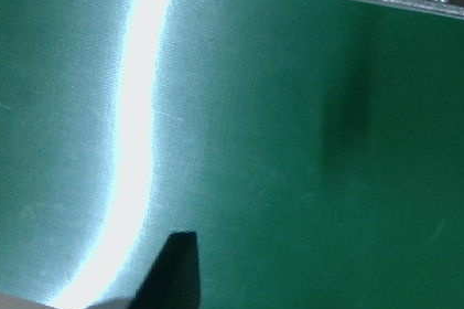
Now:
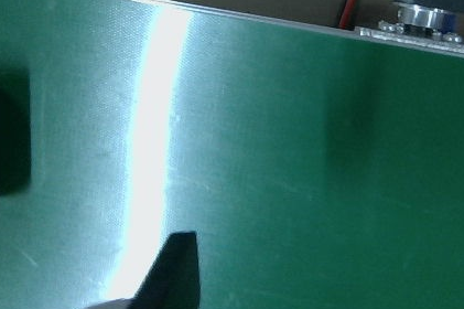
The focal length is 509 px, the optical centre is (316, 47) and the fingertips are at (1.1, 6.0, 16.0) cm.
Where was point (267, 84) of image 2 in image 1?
[256, 49]
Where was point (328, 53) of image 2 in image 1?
[316, 14]
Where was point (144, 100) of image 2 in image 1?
[129, 72]
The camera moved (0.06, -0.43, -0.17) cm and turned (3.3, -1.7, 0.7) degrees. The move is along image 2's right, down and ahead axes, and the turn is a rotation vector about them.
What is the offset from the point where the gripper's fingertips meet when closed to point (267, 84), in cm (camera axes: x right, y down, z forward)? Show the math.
Same point in image 1: (256, 49)
Lens distortion: small
Corrected for the turn = (256, 49) rotated by (-3.3, 1.7, -0.7) degrees = (271, 79)
Shift in y = 79 - 84 = -5 px, too small to triangulate
Depth ≈ 19.6 cm
Right of the camera = (x - centre x) · depth / focal length = (267 - 316) · 19.6 / 509 = -1.9 cm
Down from the camera = (y - centre y) · depth / focal length = (84 - 47) · 19.6 / 509 = 1.4 cm
From the fingertips = (right, down, depth) - fingertips = (-1.9, 1.4, 19.6) - (1.1, 6.0, 16.0) = (-3.0, -4.6, 3.6) cm
Is that point where the fingertips would close? no
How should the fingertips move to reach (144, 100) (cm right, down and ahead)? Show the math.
Same point in image 1: (129, 72)
Lens distortion: small
Corrected for the turn = (129, 72) rotated by (-3.3, 1.7, -0.7) degrees = (146, 103)
Shift in y = 103 - 100 = 3 px, too small to triangulate
Depth ≈ 20.3 cm
Right of the camera = (x - centre x) · depth / focal length = (144 - 316) · 20.3 / 509 = -6.9 cm
Down from the camera = (y - centre y) · depth / focal length = (100 - 47) · 20.3 / 509 = 2.1 cm
From the fingertips = (right, down, depth) - fingertips = (-6.9, 2.1, 20.3) - (1.1, 6.0, 16.0) = (-8.0, -3.9, 4.3) cm
Is that point where the fingertips would close? no
